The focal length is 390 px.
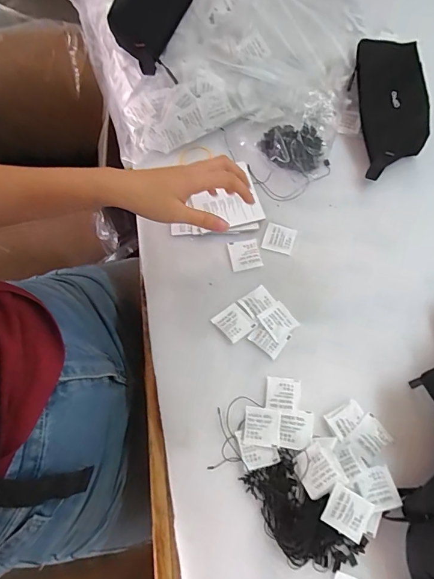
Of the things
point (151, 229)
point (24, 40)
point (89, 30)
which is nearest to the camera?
point (151, 229)

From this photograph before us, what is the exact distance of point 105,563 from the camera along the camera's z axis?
0.99 meters

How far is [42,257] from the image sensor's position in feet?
2.60

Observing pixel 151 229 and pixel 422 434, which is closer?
pixel 422 434

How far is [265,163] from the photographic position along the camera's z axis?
573 mm

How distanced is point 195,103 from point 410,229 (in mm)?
341

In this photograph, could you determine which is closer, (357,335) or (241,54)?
(357,335)

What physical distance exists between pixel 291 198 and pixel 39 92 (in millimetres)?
795

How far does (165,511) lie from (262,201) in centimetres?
40.4

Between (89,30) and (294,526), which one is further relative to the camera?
(89,30)

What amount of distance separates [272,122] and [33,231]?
0.50 m

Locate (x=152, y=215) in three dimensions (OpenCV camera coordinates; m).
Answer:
(-0.070, -0.079, 0.424)

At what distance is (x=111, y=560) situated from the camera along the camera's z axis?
98.9cm

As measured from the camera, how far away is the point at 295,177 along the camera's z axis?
0.56 m

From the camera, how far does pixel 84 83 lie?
3.228 feet

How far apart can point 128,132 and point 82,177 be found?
19.6 cm

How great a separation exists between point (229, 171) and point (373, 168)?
0.24m

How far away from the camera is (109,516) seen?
0.46 meters

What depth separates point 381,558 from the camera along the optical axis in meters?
0.40

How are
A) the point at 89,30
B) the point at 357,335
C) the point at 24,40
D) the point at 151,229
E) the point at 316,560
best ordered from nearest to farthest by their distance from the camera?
the point at 316,560 < the point at 357,335 < the point at 151,229 < the point at 89,30 < the point at 24,40

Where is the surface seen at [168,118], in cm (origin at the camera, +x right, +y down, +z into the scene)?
(-7.0, -24.2, 55.7)

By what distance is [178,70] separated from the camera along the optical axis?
0.55 meters

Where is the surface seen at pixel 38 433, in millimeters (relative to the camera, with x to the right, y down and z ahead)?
(-163, 131, 358)
